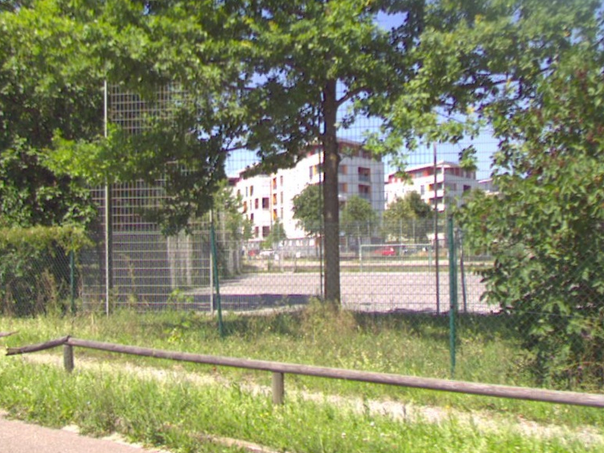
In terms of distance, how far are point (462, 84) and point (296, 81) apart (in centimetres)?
518

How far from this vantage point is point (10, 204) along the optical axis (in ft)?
57.9

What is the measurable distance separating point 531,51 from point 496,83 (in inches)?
92.4

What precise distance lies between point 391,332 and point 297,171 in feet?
19.6

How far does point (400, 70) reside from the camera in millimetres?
13759

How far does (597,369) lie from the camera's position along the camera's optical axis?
8.10m

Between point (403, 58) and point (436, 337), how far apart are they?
4341mm

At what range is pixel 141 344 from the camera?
1044 cm

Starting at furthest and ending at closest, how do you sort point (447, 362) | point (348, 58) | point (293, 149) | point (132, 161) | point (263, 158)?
point (263, 158)
point (293, 149)
point (132, 161)
point (348, 58)
point (447, 362)

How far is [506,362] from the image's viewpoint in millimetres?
9828

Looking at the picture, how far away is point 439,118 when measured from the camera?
11167mm

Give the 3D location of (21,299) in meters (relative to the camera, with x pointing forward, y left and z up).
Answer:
(17.87, 6.71, -1.71)

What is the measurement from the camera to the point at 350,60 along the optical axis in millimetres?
13799

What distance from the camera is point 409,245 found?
58.2 feet

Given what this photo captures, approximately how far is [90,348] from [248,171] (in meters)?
7.61

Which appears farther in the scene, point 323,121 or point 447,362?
point 323,121

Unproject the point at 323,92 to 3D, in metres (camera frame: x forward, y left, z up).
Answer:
(14.04, -0.35, 2.32)

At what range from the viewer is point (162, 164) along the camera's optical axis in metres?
13.7

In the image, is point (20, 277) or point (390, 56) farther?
point (20, 277)

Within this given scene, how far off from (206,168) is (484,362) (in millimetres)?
6499

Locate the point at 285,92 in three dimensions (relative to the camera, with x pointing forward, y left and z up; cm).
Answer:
(1407, 33, 234)

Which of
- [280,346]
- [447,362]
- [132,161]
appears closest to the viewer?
[447,362]
